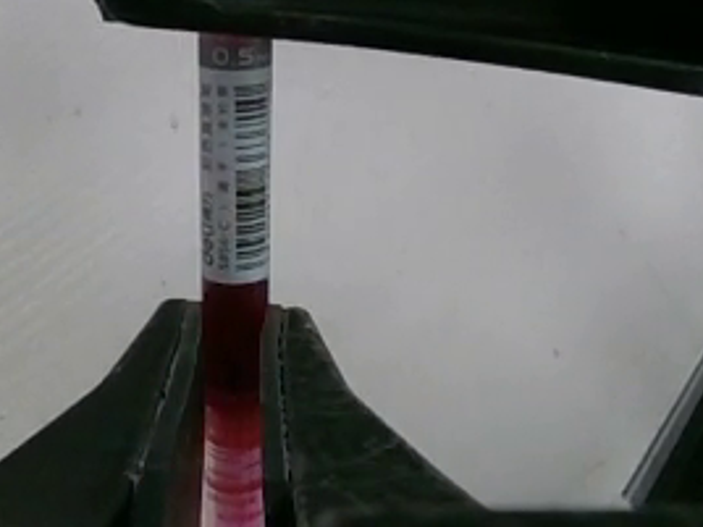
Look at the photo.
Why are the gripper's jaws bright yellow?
They are dark, nearly black, not yellow.
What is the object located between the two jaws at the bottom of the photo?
A red pen
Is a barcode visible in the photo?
Yes, a barcode is visible on a label.
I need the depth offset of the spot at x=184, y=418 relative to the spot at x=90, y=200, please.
Roughly -18.4 centimeters.
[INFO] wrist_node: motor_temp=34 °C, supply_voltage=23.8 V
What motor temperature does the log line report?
34 °C
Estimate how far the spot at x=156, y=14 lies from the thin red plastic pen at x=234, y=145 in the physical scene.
The distance is about 2.4 centimeters.
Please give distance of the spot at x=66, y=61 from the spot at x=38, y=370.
They're about 9.0 centimeters apart.
